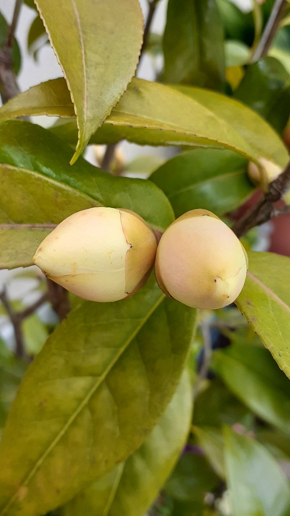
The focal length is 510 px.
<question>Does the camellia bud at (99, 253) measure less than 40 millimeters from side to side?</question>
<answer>Yep</answer>
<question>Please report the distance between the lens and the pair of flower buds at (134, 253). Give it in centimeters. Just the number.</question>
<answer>9.8</answer>
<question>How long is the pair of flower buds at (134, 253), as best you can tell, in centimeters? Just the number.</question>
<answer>3.9</answer>
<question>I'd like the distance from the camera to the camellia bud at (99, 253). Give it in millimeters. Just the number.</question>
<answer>94</answer>
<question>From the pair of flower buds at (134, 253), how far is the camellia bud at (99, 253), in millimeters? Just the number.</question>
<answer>7</answer>
